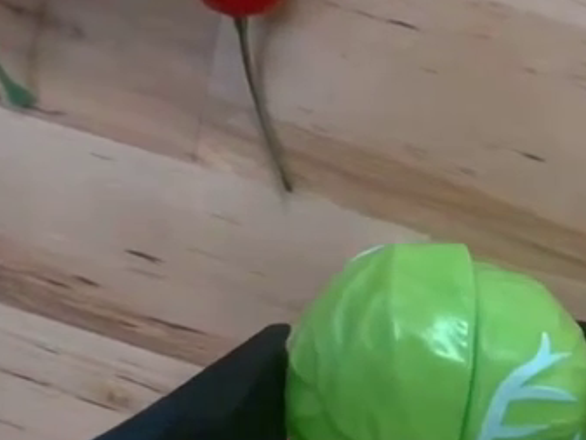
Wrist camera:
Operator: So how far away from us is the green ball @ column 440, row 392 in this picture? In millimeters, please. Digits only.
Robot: 75
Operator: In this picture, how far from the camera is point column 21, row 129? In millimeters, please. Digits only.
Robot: 128
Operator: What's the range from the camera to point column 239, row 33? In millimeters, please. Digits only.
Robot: 110
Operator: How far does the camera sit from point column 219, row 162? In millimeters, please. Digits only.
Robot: 119
